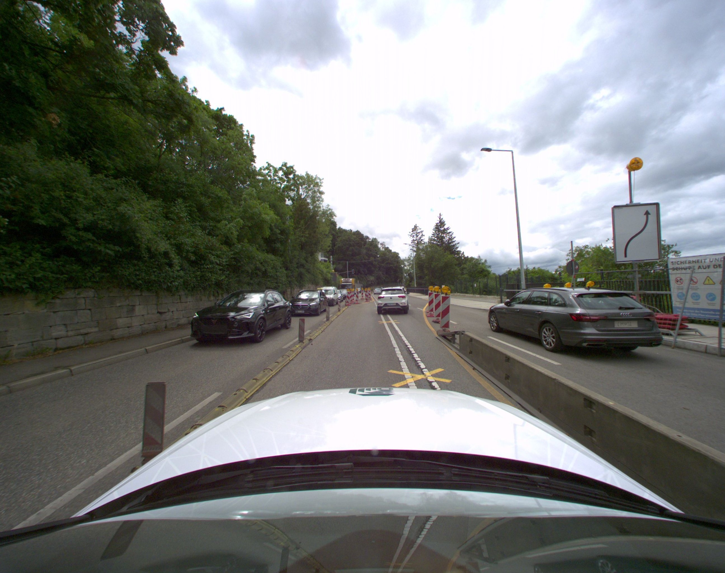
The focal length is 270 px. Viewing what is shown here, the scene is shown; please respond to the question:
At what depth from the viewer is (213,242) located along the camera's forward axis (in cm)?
1166

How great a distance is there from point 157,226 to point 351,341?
6.89 meters

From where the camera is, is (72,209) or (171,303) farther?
(171,303)

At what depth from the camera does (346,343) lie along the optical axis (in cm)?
755

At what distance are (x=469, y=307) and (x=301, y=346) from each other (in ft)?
48.6

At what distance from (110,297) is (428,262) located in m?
40.5

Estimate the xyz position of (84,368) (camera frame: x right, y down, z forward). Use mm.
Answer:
(-5268, 1530, 5041)

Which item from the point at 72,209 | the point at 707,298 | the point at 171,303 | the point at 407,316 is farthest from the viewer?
the point at 407,316

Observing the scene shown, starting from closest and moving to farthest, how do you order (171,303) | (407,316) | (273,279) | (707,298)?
(707,298) → (171,303) → (407,316) → (273,279)

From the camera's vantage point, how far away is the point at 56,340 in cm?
606

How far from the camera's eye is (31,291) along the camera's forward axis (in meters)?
5.61

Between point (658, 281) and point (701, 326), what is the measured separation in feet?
7.44

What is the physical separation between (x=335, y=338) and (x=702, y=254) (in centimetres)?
1053

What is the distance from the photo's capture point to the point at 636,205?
25.0 feet

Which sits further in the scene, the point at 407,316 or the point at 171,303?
the point at 407,316

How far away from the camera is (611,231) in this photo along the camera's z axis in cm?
770

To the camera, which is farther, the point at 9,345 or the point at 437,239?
the point at 437,239

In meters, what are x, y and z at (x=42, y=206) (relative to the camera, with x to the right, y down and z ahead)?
(-6.59, -1.56, 5.49)

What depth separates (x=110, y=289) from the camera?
7.47 m

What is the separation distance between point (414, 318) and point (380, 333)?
4.16 metres

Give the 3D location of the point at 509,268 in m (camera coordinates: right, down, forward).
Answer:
(17.20, -1.97, 32.83)

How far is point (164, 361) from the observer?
584 cm

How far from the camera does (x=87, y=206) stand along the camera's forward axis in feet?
20.5
